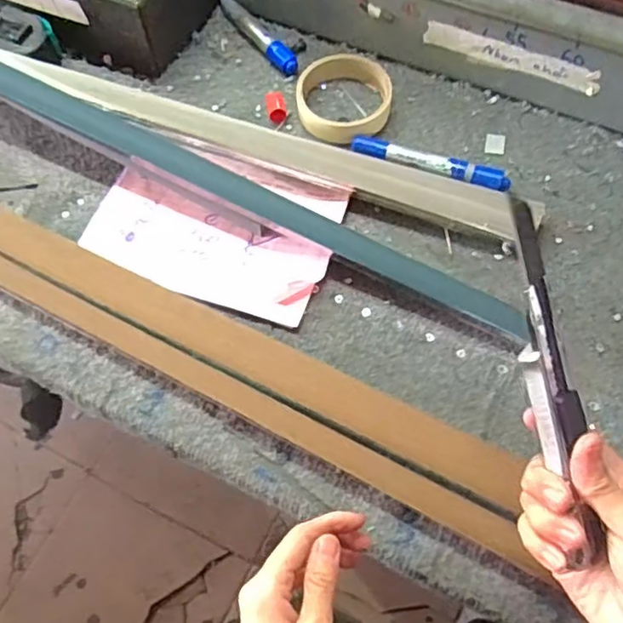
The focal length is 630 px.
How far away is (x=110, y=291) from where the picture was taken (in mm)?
489

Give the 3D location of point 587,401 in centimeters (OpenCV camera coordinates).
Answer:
(20.0, 6.5, 45.4)

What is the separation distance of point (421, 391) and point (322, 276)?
0.388 ft

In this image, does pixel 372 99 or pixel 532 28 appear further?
pixel 372 99

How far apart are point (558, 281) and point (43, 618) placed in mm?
1221

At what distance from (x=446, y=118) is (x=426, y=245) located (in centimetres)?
13.5

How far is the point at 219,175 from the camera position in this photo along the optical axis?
0.545 meters

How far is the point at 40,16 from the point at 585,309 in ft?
1.801

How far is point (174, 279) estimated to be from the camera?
50.3 cm

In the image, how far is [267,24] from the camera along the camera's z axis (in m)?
0.619

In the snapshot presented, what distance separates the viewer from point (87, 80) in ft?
1.797

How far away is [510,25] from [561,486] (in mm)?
385

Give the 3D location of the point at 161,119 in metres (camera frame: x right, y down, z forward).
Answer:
(-0.130, -0.166, 0.543)

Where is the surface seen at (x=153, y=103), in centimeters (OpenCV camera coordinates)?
(-13.6, -17.9, 54.2)

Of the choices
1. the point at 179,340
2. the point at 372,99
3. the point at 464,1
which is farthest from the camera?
the point at 372,99

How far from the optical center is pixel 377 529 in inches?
16.51

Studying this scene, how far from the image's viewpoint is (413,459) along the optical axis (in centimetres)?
42.8

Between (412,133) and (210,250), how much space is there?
0.699ft

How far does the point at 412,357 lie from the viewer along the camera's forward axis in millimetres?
475

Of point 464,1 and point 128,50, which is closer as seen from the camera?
point 464,1

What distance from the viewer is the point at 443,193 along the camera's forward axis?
0.515 metres

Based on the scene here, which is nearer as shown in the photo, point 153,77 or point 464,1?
point 464,1

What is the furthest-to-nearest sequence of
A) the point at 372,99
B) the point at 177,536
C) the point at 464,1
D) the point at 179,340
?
the point at 177,536 > the point at 372,99 > the point at 464,1 > the point at 179,340
